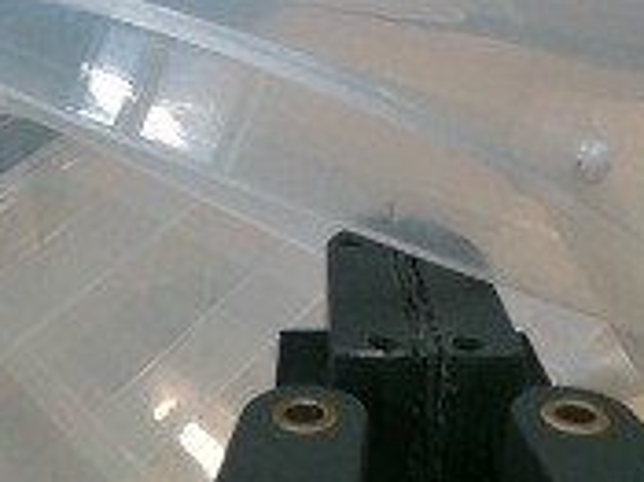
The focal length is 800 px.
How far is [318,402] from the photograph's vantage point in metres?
0.074

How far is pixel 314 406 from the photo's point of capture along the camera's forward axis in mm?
74

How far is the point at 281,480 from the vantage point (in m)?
0.064

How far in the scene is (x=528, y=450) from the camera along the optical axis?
0.224 feet

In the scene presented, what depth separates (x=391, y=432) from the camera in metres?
0.081
